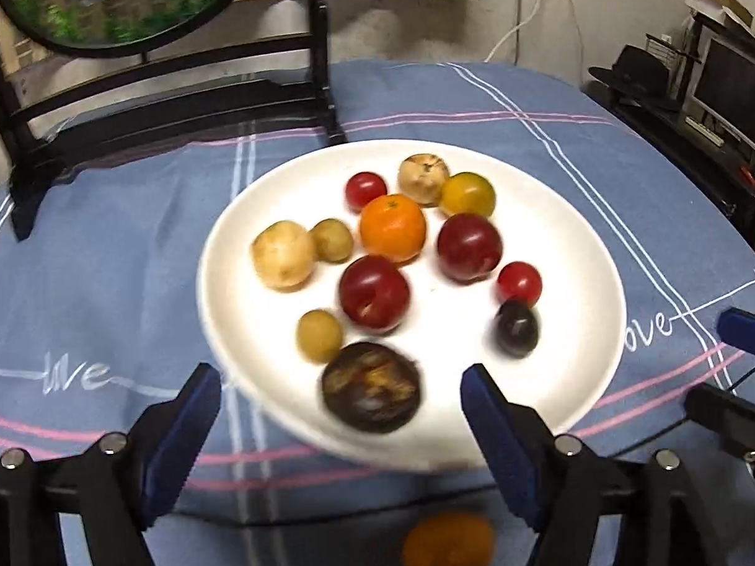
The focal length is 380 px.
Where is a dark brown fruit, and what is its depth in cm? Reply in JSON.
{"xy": [370, 388], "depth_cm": 15.1}
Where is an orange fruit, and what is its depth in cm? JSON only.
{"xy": [448, 549], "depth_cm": 10.8}
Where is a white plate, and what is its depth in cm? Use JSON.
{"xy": [587, 258], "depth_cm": 21.4}
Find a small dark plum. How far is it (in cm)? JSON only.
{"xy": [516, 329], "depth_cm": 17.5}
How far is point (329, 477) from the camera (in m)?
0.152
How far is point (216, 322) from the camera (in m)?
0.178
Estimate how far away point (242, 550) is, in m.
0.126
